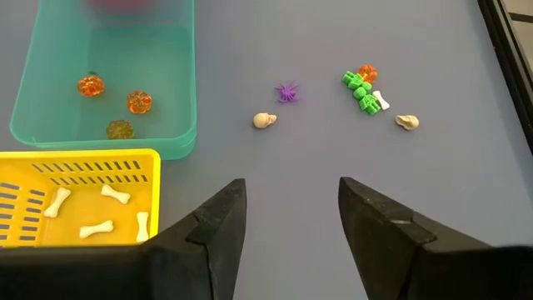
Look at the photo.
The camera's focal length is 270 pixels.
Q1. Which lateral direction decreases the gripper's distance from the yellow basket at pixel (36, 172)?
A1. left

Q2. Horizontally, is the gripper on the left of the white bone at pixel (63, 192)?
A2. nope

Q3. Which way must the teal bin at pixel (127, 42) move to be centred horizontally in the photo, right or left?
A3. right

